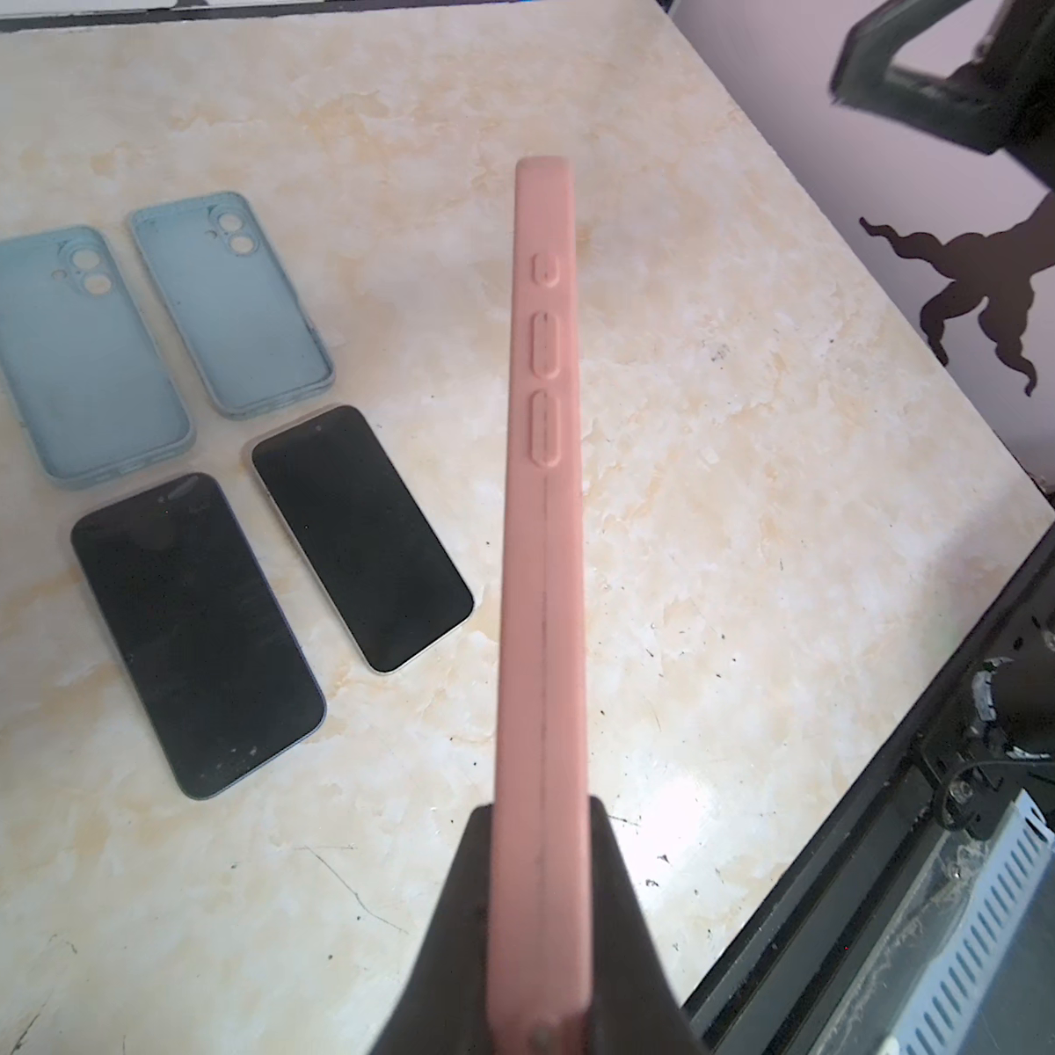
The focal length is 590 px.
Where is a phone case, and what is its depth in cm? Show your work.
Location: (252, 342)
Edge pixels: (177, 327), (285, 274)
Size in the image = sqrt((285 - 177)^2 + (327 - 274)^2) = 120 px
Real size ≈ 7.4 cm
Distance from the camera = focal length * real size / size in the image = 590 * 7.4 / 120 = 36.4 cm
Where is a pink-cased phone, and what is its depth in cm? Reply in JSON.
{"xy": [540, 818], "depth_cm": 6.4}
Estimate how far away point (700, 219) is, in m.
0.568
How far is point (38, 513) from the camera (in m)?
0.299
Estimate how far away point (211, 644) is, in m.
0.296
